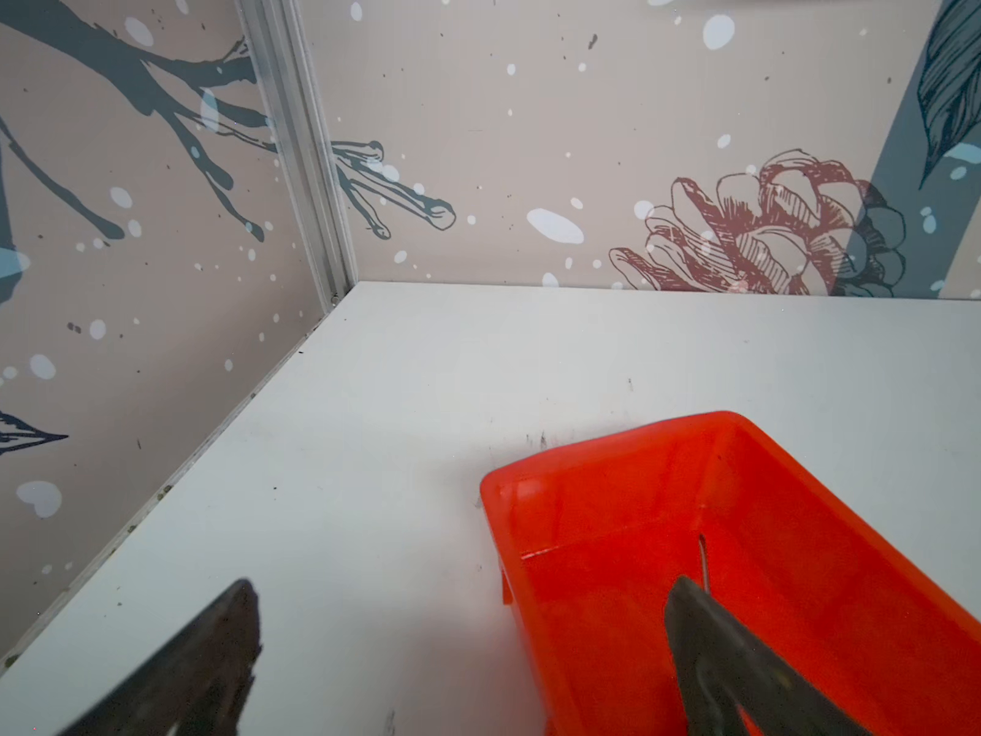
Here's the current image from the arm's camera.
Question for the scene: gripper goes 5 cm ahead in its facing direction — is the red bin at (605, 512) still beyond it? Reply YES or NO. YES.
Sideways adjustment for the red bin at (605, 512)? Tell me briefly. It comes to 7.5 cm right.
